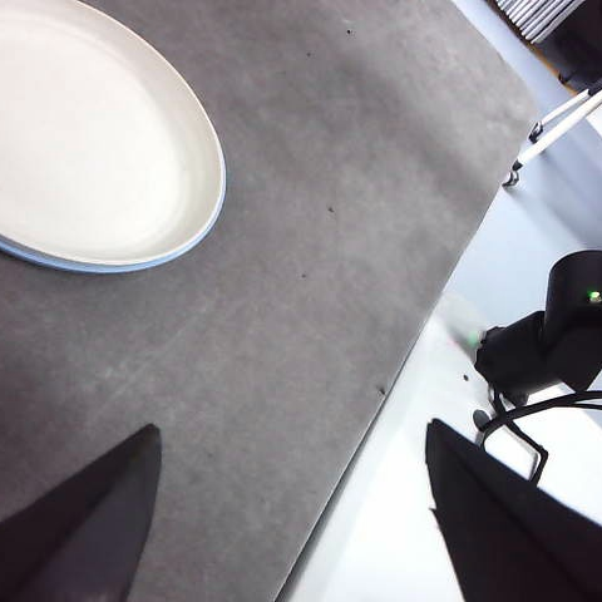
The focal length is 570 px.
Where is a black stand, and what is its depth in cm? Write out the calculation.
Location: (587, 332)
Edges: (562, 257), (596, 376)
Apparent size = √((596 − 562)² + (376 − 257)²) = 124 px
True size ≈ 8.7 cm
Distance = focal length × true size / apparent size = 570 × 8.7 / 124 = 40.0 cm
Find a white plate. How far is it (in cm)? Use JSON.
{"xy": [43, 132], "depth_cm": 36.1}
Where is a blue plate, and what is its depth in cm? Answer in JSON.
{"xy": [215, 216], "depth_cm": 38.6}
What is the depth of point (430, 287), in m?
0.517
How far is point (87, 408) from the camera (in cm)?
31.1
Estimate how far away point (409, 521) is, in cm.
39.3
